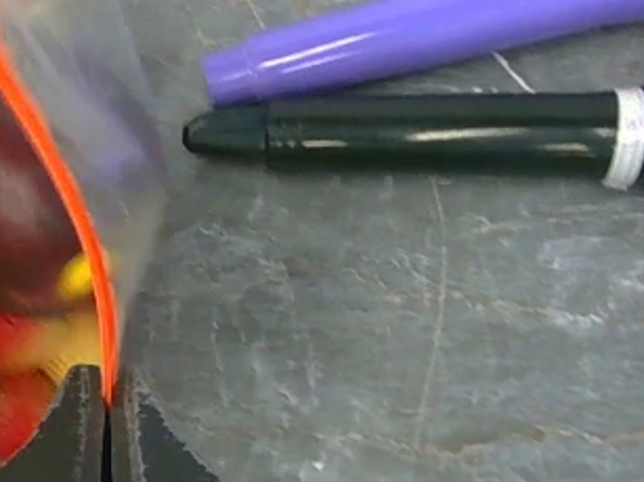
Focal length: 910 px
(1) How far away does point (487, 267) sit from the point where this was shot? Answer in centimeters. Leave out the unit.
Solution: 38.4
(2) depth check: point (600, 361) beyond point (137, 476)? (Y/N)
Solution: Y
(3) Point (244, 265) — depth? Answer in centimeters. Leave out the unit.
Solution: 38.2
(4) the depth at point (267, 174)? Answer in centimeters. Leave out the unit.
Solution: 39.6
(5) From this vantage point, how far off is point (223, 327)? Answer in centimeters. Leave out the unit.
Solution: 37.2
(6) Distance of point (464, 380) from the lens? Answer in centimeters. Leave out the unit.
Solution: 36.8
